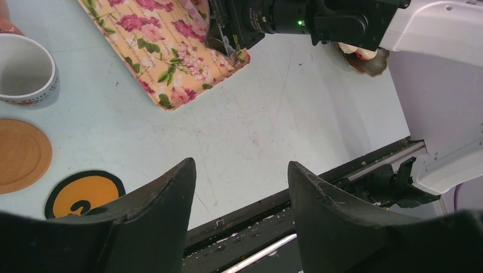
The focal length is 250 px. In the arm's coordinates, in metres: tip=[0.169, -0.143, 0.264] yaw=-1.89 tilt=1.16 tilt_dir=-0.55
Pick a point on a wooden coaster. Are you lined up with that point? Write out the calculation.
Wooden coaster: at (19, 154)
Spot straight below the gripper: (162, 181)
Gap right in the picture ≈ -0.173 m
Gap up in the picture ≈ 0.029 m
Picture right, in the arm's axes = (cos(yaw), sin(yaw)) = (cos(-1.89), sin(-1.89)) = (-0.314, -0.949)
Picture up, in the arm's axes = (-sin(yaw), cos(yaw)) = (0.949, -0.314)
Move = gap right × picture right + gap up × picture up = -0.173 × (-0.314, -0.949) + 0.029 × (0.949, -0.314) = (0.082, 0.155) m
Target = tip + move = (0.169, -0.143) + (0.082, 0.155) = (0.251, 0.012) m
Distance to move = √(0.082² + 0.155²) = 0.175 m
Lined up (within 0.02 m)? 0.175 ≥ 0.02, so no
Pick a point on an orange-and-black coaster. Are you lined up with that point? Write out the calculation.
Orange-and-black coaster: at (83, 193)
Spot straight below the gripper: (162, 181)
Gap right in the picture ≈ -0.102 m
Gap up in the picture ≈ -0.018 m
Picture right, in the arm's axes = (cos(yaw), sin(yaw)) = (cos(-1.89), sin(-1.89)) = (-0.314, -0.949)
Picture up, in the arm's axes = (-sin(yaw), cos(yaw)) = (0.949, -0.314)
Move = gap right × picture right + gap up × picture up = -0.102 × (-0.314, -0.949) + (-0.018) × (0.949, -0.314) = (0.015, 0.102) m
Target = tip + move = (0.169, -0.143) + (0.015, 0.102) = (0.184, -0.041) m
Distance to move = √(0.015² + 0.102²) = 0.103 m
Lined up (within 0.02 m)? 0.103 ≥ 0.02, so no
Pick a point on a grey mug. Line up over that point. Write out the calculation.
Grey mug: at (25, 71)
Spot straight below the gripper: (162, 181)
Gap right in the picture ≈ -0.176 m
Gap up in the picture ≈ 0.128 m
Picture right, in the arm's axes = (cos(yaw), sin(yaw)) = (cos(-1.89), sin(-1.89)) = (-0.314, -0.949)
Picture up, in the arm's axes = (-sin(yaw), cos(yaw)) = (0.949, -0.314)
Move = gap right × picture right + gap up × picture up = -0.176 × (-0.314, -0.949) + 0.128 × (0.949, -0.314) = (0.177, 0.127) m
Target = tip + move = (0.169, -0.143) + (0.177, 0.127) = (0.346, -0.016) m
Distance to move = √(0.177² + 0.127²) = 0.218 m
Lined up before moving (within 0.02 m)? 0.218 ≥ 0.02, so no
